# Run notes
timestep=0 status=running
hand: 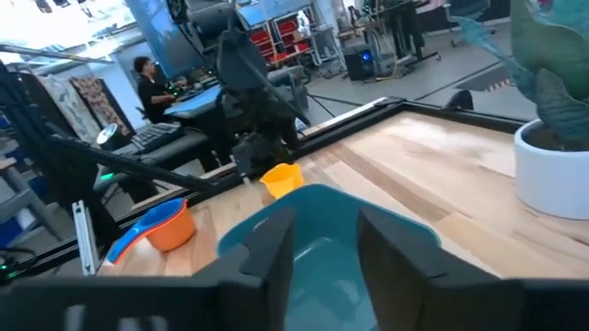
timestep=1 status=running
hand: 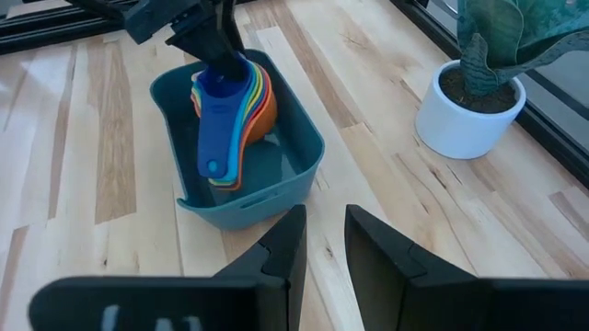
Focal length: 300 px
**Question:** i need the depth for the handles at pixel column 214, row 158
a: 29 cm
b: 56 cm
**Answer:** a: 29 cm

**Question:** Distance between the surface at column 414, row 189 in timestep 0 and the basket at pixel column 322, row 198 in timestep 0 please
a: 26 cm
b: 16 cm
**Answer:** b: 16 cm

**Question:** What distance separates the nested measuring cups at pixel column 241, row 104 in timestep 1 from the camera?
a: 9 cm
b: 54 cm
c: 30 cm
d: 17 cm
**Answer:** c: 30 cm

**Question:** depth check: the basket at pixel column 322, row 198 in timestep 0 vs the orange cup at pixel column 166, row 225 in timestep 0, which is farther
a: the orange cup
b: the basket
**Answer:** a: the orange cup

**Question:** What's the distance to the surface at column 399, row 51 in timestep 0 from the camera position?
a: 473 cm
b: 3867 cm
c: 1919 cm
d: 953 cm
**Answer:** a: 473 cm

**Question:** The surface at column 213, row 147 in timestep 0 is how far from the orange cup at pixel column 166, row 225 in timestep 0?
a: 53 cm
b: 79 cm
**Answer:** a: 53 cm

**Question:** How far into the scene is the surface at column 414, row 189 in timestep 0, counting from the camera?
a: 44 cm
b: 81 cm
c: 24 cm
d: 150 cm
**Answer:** a: 44 cm

